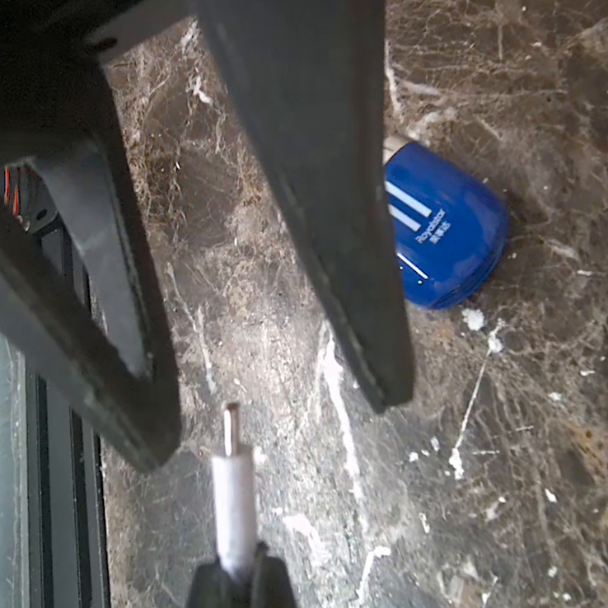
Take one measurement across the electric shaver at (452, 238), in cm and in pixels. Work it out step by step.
Real size ≈ 5.8 cm
Edge pixels: (439, 155), (463, 301)
Size in the image = √((463 - 439)² + (301 - 155)²) = 148 px
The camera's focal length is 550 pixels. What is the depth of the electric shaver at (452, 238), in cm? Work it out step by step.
Distance from the camera = focal length · real size / size in the image = 550 · 5.8 / 148 = 21.6 cm
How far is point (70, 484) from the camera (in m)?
0.329
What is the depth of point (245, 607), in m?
0.083
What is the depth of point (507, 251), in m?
0.236
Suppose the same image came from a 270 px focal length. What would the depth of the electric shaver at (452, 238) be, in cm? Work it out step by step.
Distance from the camera = focal length · real size / size in the image = 270 · 5.8 / 148 = 10.6 cm
